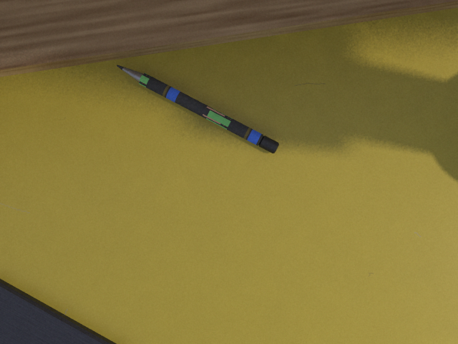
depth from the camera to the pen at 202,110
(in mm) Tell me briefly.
Maybe 427 millimetres.
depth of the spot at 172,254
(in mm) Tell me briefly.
Maybe 429 millimetres.
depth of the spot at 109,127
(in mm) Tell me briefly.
Maybe 435 millimetres.
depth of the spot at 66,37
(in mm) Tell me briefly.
Maybe 422 millimetres.
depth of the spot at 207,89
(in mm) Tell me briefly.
Maybe 437 millimetres.
